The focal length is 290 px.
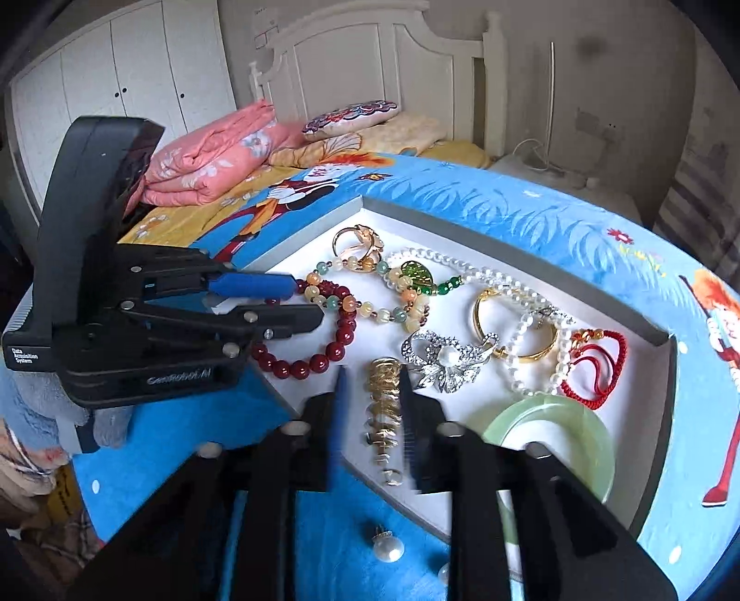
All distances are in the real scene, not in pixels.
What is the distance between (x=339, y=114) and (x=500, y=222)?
888 millimetres

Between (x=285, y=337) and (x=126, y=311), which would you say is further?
(x=285, y=337)

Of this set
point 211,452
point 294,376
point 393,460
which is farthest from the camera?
point 294,376

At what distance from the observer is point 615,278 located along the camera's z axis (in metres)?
0.193

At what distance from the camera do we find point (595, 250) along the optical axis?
0.724 ft

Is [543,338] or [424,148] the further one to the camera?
[424,148]

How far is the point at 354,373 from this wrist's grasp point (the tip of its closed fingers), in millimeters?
38

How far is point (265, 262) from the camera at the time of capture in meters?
0.213

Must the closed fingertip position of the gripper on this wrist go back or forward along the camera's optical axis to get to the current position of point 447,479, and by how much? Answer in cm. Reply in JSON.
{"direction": "back", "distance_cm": 6.1}

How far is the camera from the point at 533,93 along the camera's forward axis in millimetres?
656

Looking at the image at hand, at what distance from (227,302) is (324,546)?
0.568 feet

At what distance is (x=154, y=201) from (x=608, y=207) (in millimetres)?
1721

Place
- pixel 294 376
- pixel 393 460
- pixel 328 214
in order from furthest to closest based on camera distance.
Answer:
1. pixel 328 214
2. pixel 294 376
3. pixel 393 460

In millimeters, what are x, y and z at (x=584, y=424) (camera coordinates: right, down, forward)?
(108, 60, 107)

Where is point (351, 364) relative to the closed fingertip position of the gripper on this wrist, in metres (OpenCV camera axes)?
(-0.013, -0.001, 0.040)

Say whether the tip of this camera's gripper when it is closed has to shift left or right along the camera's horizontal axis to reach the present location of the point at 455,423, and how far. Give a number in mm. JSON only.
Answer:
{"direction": "right", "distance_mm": 25}

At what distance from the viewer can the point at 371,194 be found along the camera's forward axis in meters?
0.328

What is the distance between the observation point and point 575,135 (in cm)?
66.1

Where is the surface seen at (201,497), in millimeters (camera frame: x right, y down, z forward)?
(-40, 45, 47)

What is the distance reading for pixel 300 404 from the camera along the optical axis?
15.3 cm

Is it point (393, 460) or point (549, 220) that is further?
point (549, 220)

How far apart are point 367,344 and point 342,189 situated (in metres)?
0.249

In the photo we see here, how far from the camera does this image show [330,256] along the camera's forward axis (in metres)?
0.242

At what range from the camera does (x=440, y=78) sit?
0.807 metres

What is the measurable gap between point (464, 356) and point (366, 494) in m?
0.091

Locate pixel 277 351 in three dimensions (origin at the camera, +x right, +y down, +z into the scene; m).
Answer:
(-0.063, 0.030, 0.180)

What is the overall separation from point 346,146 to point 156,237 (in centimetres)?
72.6
